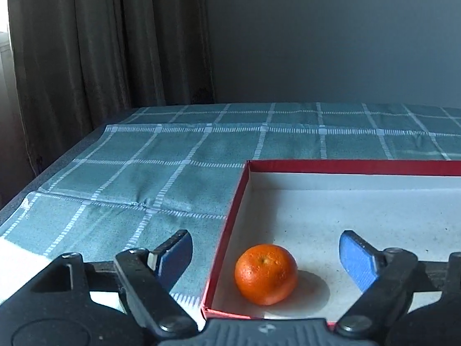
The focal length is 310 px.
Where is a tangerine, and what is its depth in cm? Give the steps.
Pixel: (266, 270)
Endpoints: (237, 288), (294, 259)
Size in the image = sqrt((294 - 237)^2 + (288 - 259)^2) = 64 px
Real size: about 4.3 cm
Distance from the camera = focal length * real size / size in the image = 310 * 4.3 / 64 = 20.8 cm
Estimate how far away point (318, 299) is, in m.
0.20
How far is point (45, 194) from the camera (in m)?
0.33
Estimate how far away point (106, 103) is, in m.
0.76
